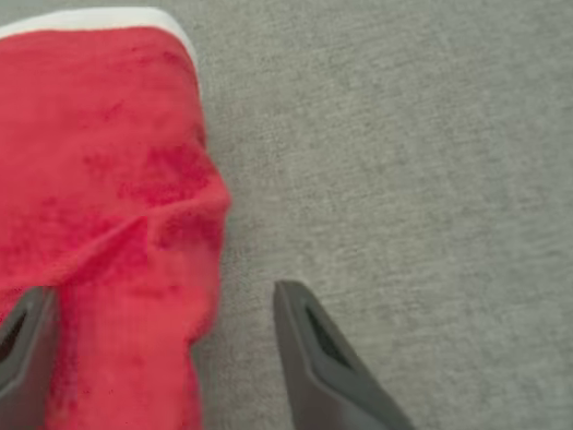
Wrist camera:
the spot at pixel (33, 51) camera range (centimeters): 12.5
shallower of the spot at pixel (416, 413) and the spot at pixel (254, 124): spot at pixel (416, 413)
the spot at pixel (433, 422) depth value (centimeters): 11.0
the spot at pixel (190, 271) distance from viewpoint (centimeters): 10.5
measured depth of the spot at pixel (419, 423) (centimeters): 11.0
measured depth of the spot at pixel (390, 383) (centimeters): 11.5
